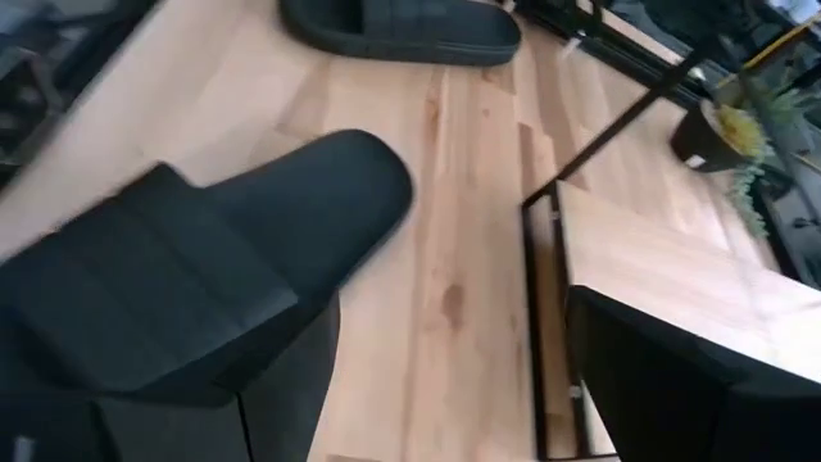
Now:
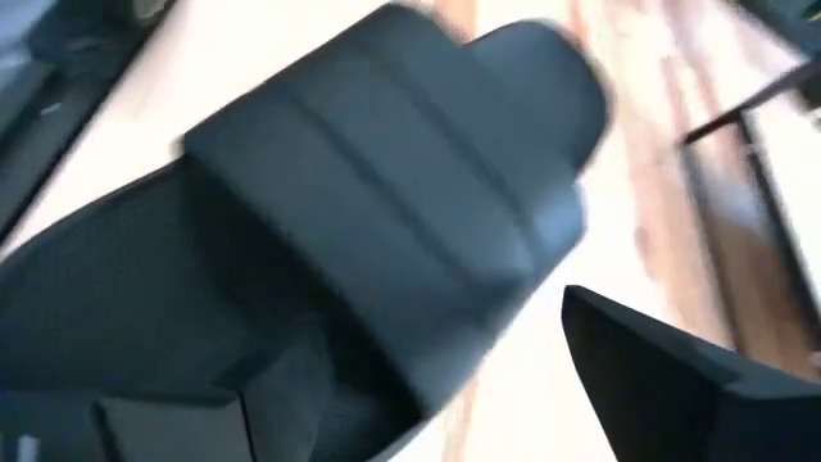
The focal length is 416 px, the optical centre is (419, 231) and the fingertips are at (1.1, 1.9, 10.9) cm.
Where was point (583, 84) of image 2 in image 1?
[390, 175]
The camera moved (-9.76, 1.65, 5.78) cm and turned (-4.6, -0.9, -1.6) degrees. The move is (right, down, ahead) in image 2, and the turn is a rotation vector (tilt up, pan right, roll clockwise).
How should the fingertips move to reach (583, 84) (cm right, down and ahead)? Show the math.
In image 1: (390, 175)
Lens distortion: small
Corrected for the turn = (390, 175) rotated by (4.6, 0.9, 1.6) degrees = (398, 140)
Parallax in x = 398 - 583 = -185 px
Pixels from centre = 398 - 419 = -21 px
Depth = (focal length · move right - pixels from centre · move ahead) / parallax = (416 · (-9.76) - (-21) · 5.78) / (-185) = (-4060.16 - (-121.38)) / (-185) = -3938.78 / (-185) = 21.3 cm
Right of the camera = (x - centre x) · depth / focal length = (583 - 419) · 21.3 / 416 = 8.4 cm
Down from the camera = (y - centre y) · depth / focal length = (84 - 231) · 21.3 / 416 = -7.5 cm
From the fingertips = (right, down, depth) - fingertips = (8.4, -7.5, 21.3) - (1.1, 1.9, 10.9) = (7.3, -9.4, 10.4) cm
Would the fingertips close on that exact spot? no
